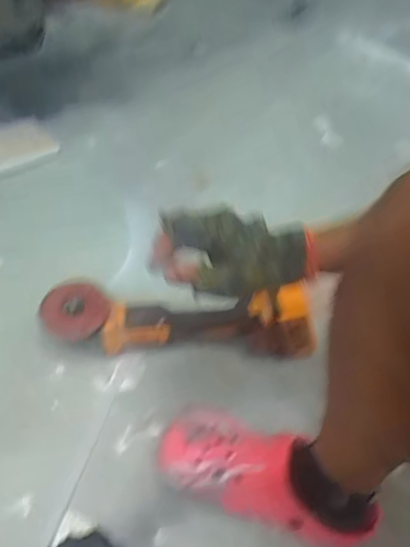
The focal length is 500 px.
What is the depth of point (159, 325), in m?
0.703
